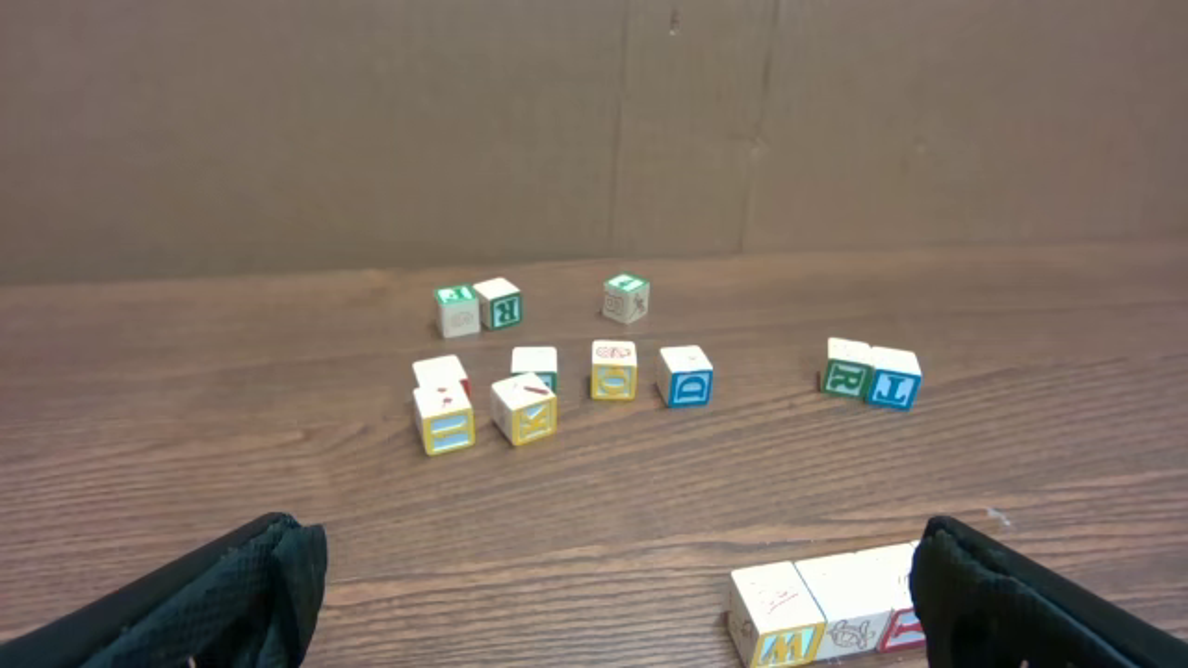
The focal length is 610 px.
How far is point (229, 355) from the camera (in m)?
0.45
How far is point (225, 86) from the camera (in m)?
0.52
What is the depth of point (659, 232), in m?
0.65
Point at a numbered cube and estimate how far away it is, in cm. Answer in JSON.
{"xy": [617, 364], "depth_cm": 40.9}
